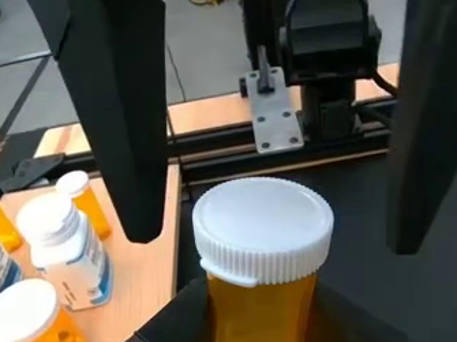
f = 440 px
Q1. Find the true width of the white cap located at (261, 217). No need to be exact.
A1. about 1 in

Q2. Could you estimate how far the white cap located at (261, 217) is from the camera? No need to be exact.
A2. about 3 in

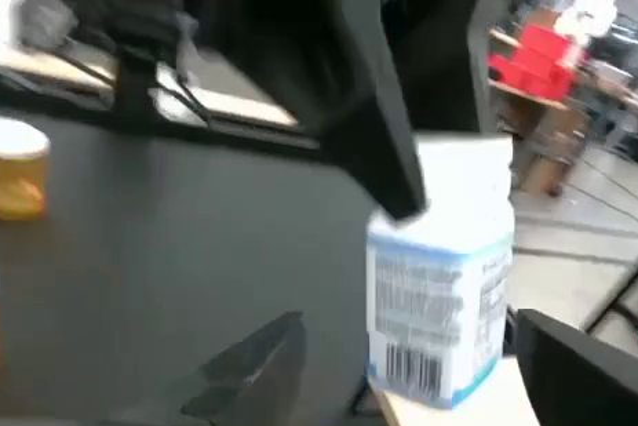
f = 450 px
Q3. Could you estimate how far the white bottle located at (438, 255) is from the camera? No need to be exact.
A3. about 5 in

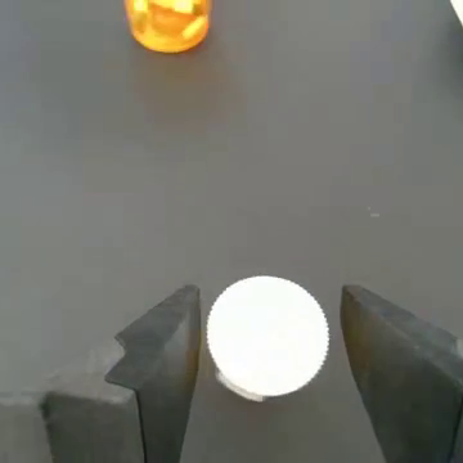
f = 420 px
Q4. Could you estimate how far the bottle located at (167, 21) is from the camera? No need to be exact.
A4. about 7 in

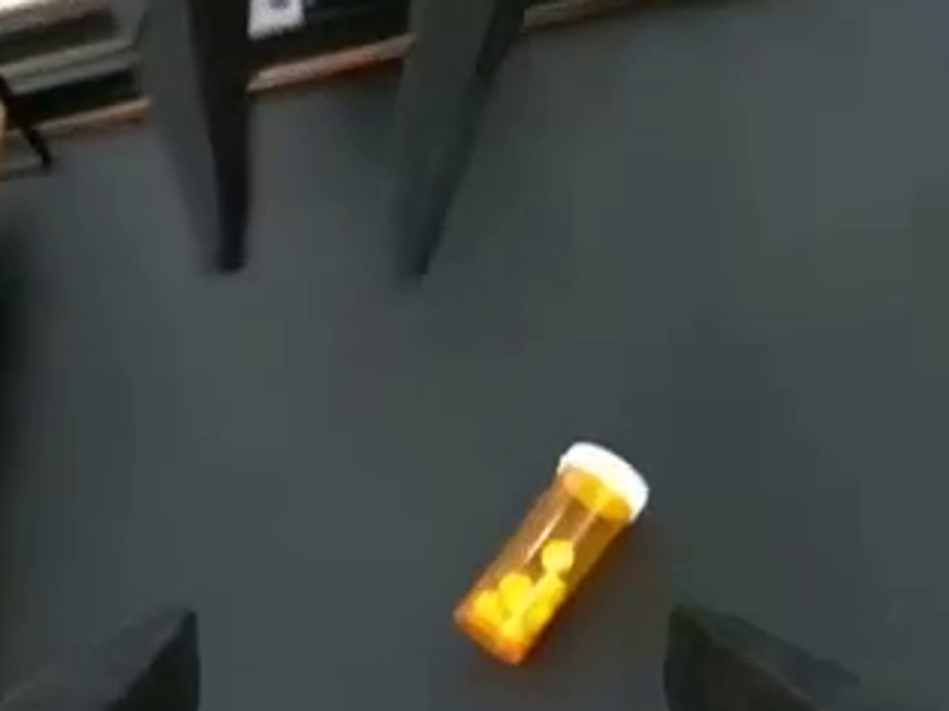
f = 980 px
Q5. Could you estimate how far the orange medicine bottle located at (588, 504) is from the camera? No need to be exact.
A5. about 11 in

